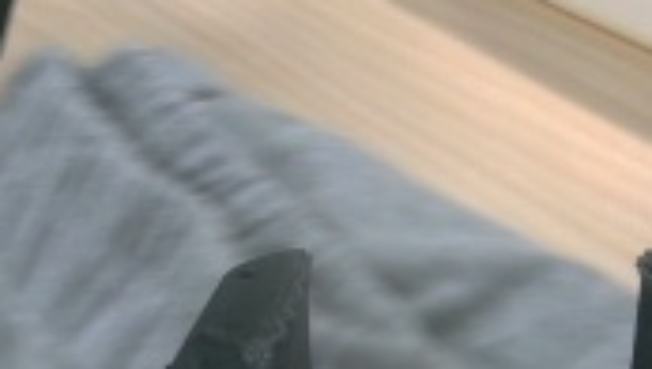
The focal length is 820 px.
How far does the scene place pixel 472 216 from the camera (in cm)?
23.4

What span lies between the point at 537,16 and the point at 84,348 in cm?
19.3

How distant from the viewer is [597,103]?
0.864 feet

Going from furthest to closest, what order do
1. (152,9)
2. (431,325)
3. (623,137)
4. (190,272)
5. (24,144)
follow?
1. (152,9)
2. (24,144)
3. (623,137)
4. (190,272)
5. (431,325)

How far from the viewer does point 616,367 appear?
18.9cm

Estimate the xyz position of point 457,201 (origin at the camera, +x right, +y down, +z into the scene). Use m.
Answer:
(0.039, 0.005, 0.240)

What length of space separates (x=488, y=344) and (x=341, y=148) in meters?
0.087

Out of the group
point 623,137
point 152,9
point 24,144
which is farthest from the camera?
point 152,9

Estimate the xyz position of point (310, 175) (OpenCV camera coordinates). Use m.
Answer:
(-0.004, -0.002, 0.248)

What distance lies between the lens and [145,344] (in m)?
0.216

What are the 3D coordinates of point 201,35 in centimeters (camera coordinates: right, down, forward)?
(-4.7, -5.7, 32.7)

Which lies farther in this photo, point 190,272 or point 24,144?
point 24,144

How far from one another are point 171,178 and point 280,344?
0.583 ft

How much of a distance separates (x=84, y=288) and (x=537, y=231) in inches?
5.08

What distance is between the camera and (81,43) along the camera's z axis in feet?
1.108

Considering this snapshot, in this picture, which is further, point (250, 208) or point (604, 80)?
point (604, 80)

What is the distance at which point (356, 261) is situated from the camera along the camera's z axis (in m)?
0.216

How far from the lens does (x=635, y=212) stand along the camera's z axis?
0.228m

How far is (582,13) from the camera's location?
0.936ft

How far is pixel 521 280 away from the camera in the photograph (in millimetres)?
210

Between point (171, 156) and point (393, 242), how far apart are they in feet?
0.263

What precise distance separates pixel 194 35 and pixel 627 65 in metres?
0.163
